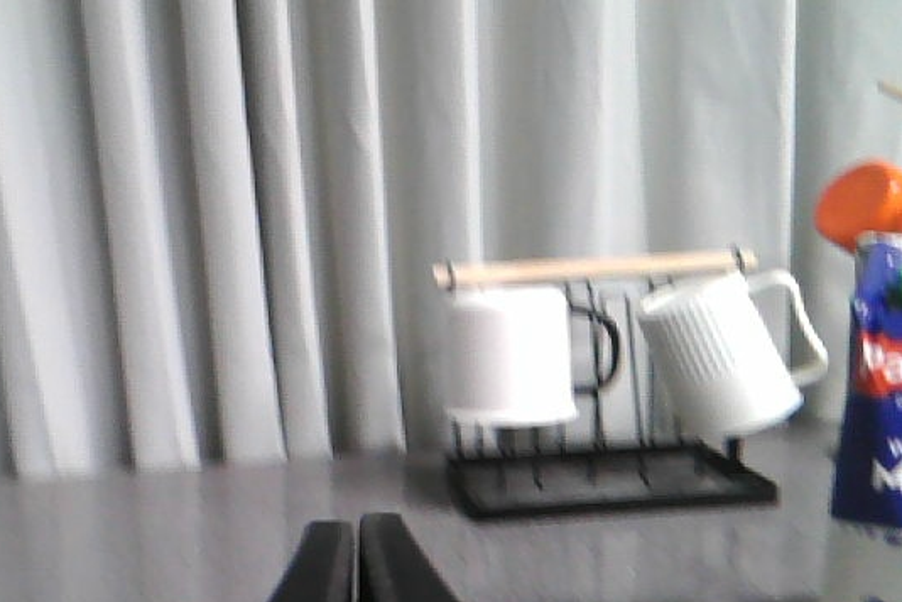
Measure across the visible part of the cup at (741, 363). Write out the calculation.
True size ≈ 10.9 cm
Endpoints: (709, 279), (766, 426)
Size in the image = sqrt((766 - 709)^2 + (426 - 279)^2) = 158 px
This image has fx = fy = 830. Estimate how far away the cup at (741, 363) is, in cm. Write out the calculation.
Distance = focal length * true size / size in the image = 830 * 10.9 / 158 = 57.3 cm
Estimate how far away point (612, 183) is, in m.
0.785
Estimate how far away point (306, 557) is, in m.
0.104
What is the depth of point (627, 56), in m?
0.781
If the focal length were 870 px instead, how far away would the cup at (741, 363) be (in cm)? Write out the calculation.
Distance = focal length * true size / size in the image = 870 * 10.9 / 158 = 60.0 cm
